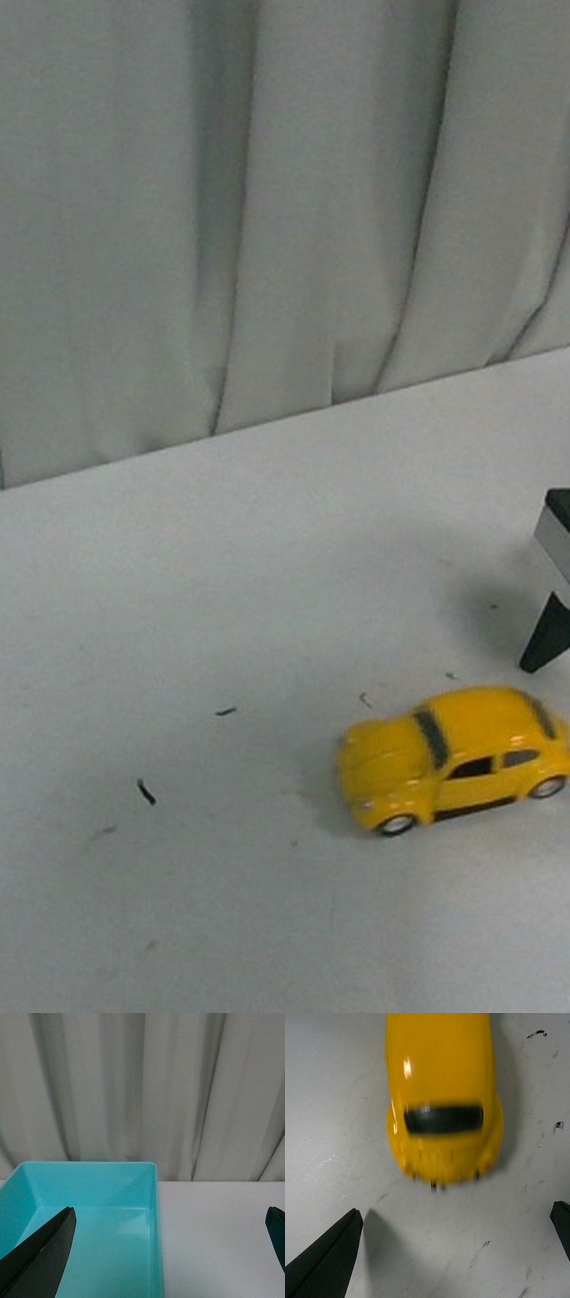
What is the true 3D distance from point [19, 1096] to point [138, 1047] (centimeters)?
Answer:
Straight line: 22.7 cm.
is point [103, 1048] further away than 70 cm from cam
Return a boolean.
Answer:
false
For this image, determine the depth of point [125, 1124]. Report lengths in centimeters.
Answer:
It's roughly 47.9 cm from the lens.
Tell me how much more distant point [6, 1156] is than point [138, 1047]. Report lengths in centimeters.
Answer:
Just about 10.1 cm.
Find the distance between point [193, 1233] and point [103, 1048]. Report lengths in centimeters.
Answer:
I'd say 35.0 cm.
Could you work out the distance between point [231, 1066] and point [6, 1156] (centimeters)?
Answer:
My estimate is 47.9 cm.
